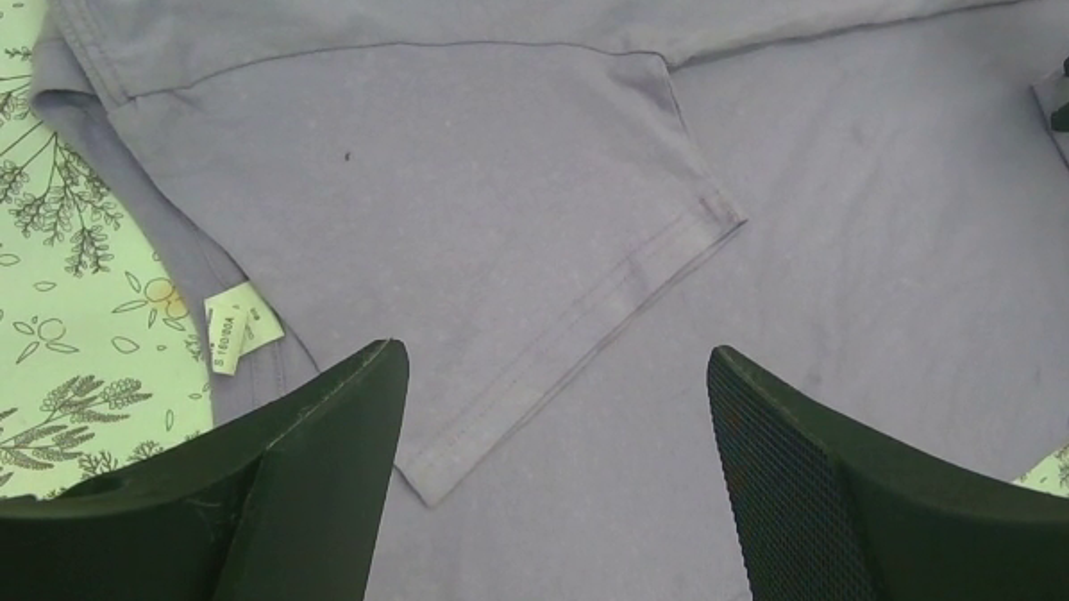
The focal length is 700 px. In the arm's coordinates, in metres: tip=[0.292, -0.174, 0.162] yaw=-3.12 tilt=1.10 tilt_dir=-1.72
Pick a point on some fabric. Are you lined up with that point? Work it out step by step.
Fabric: pixel (923, 269)
Where the gripper would land if lowered vertically: (443, 384)
Error right in the image ≈ 0.248 m
Error up in the image ≈ 0.064 m
Image right, in the arm's axes = (cos(yaw), sin(yaw)) = (cos(-3.12), sin(-3.12)) = (-1.000, -0.022)
Image up, in the arm's axes = (-sin(yaw), cos(yaw)) = (0.022, -1.000)
Move = error right × image right + error up × image up = 0.248 × (-1.000, -0.022) + 0.064 × (0.022, -1.000) = (-0.247, -0.069) m
New position = tip + move = (0.292, -0.174) + (-0.247, -0.069) = (0.045, -0.243) m
Length of the move = √((-0.247)² + (-0.069)²) = 0.256 m
Lined up (within 0.02 m)? 0.256 ≥ 0.02, so no
